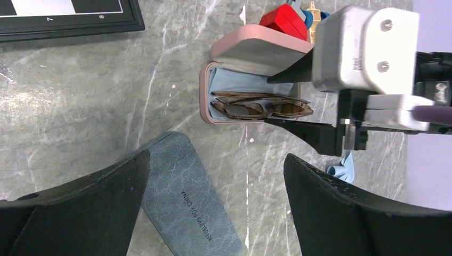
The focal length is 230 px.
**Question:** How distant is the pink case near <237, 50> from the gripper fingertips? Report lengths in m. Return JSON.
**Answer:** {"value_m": 0.127}

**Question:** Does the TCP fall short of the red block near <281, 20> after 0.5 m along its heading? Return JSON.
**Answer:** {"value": false}

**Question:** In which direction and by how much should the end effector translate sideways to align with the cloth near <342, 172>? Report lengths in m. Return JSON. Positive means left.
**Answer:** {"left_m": -0.219}

